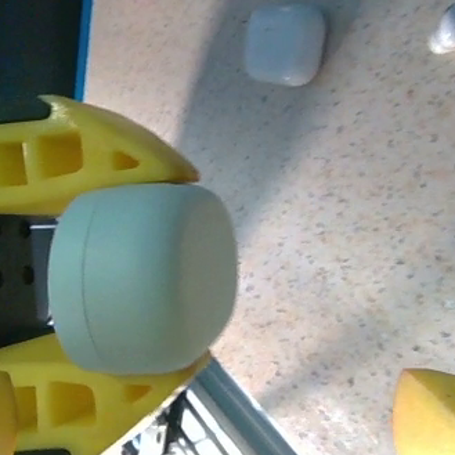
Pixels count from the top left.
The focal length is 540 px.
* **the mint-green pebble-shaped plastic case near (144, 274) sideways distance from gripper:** Left 11 millimeters.
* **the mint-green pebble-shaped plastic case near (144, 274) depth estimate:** 106 millimeters.
